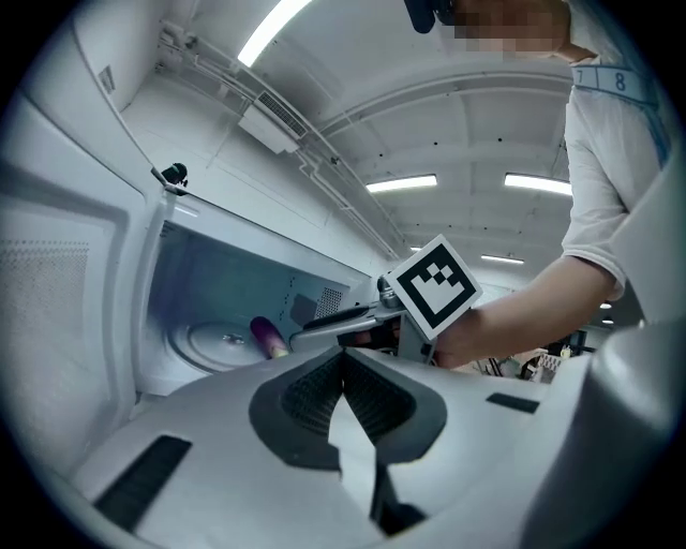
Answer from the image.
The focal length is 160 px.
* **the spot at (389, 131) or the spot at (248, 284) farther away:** The spot at (389, 131)
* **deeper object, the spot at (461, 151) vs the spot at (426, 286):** The spot at (461, 151)
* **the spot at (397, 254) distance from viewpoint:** 572 centimeters
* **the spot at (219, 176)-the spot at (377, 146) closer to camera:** The spot at (219, 176)
